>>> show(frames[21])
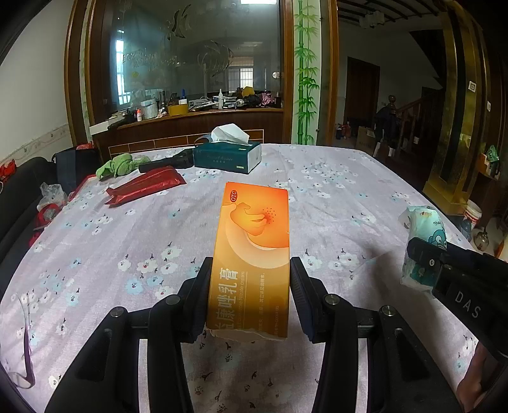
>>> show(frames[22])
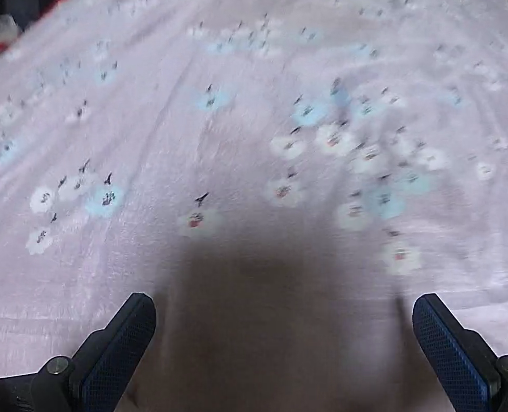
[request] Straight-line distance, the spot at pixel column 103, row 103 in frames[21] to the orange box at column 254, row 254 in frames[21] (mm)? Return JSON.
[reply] {"result_mm": 1510}
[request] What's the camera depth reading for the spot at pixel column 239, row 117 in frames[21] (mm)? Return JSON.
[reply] {"result_mm": 901}
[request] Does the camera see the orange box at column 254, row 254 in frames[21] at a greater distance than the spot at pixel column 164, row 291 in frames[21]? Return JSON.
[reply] {"result": false}
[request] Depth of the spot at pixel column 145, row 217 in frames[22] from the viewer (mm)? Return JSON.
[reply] {"result_mm": 155}
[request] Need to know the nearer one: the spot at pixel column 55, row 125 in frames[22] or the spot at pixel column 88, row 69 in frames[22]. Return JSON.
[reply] {"result": "spot at pixel column 55, row 125 in frames[22]"}
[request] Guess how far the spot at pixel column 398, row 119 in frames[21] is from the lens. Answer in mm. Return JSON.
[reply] {"result_mm": 2132}
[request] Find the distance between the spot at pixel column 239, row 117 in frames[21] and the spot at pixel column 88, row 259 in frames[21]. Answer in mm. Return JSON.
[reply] {"result_mm": 899}
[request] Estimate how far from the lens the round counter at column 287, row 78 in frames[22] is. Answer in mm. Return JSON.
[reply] {"result_mm": 214}
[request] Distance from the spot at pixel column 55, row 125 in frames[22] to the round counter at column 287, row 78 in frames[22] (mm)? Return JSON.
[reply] {"result_mm": 178}
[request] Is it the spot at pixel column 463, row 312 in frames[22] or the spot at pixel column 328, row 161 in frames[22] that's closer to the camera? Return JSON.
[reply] {"result": "spot at pixel column 463, row 312 in frames[22]"}
